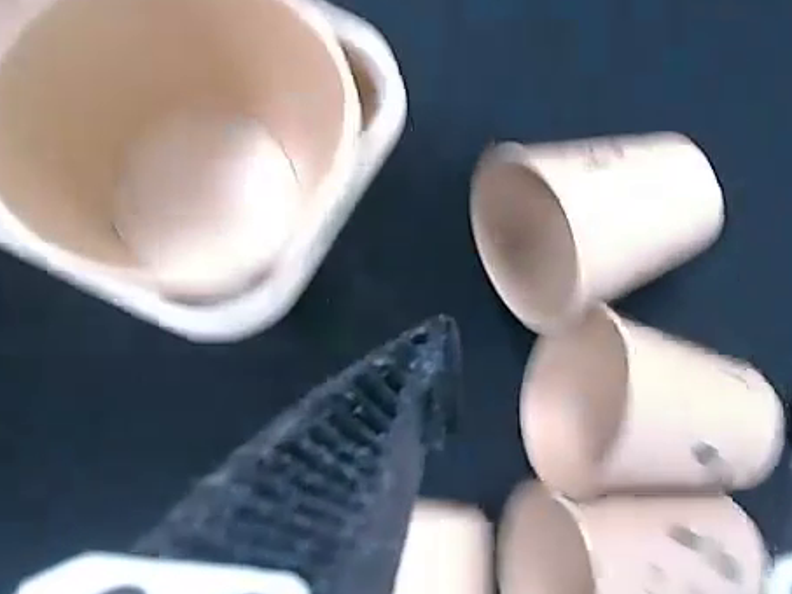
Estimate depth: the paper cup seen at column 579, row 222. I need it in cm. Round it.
about 30 cm
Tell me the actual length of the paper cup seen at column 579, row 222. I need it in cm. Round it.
about 11 cm
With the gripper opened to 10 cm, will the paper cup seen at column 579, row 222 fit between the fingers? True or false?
true
